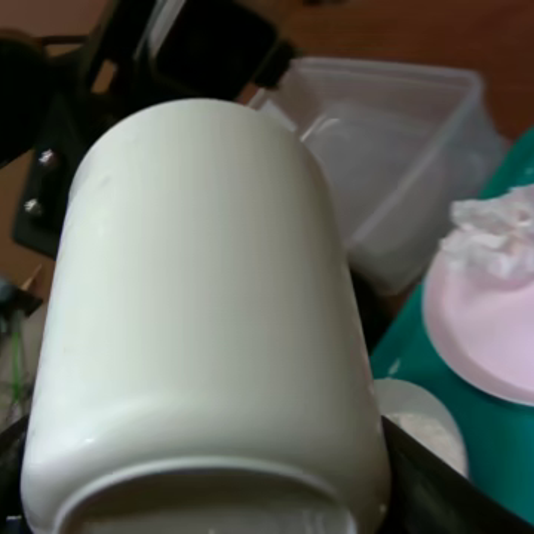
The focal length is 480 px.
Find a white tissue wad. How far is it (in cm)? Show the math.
Location: (496, 242)
Endpoints: (492, 276), (498, 198)
Apparent size = √((498 − 492)² + (276 − 198)²) = 78 px
Actual size ≈ 6.2 cm
Distance from the camera = focal length × actual size / apparent size = 480 × 6.2 / 78 = 38.2 cm
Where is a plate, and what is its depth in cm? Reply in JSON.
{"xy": [485, 321], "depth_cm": 38.1}
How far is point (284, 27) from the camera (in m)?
0.93
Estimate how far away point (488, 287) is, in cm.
39.2
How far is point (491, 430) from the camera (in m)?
0.34
